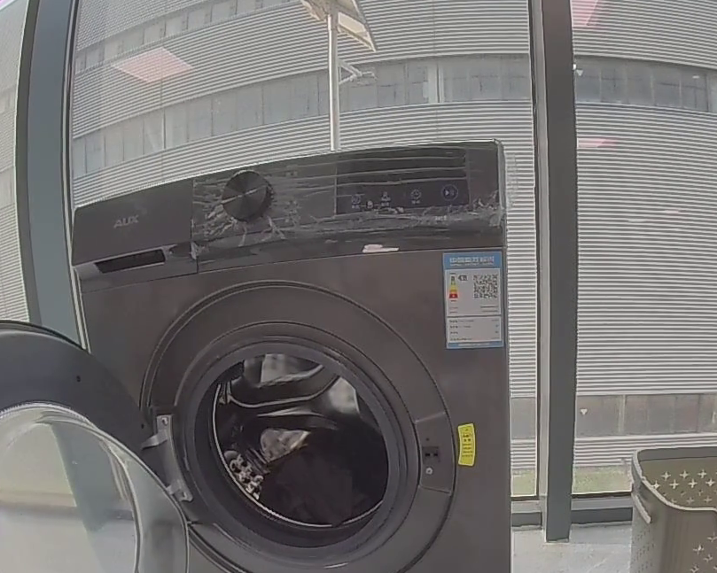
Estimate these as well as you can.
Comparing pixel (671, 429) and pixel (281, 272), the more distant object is pixel (671, 429).
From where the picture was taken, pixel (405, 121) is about 1179mm away.
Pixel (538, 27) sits 984mm from the camera.
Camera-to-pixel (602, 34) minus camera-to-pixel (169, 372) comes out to 374mm.
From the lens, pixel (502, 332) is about 508mm away.
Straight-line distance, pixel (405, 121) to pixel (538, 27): 385mm.
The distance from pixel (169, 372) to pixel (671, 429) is 1149mm.
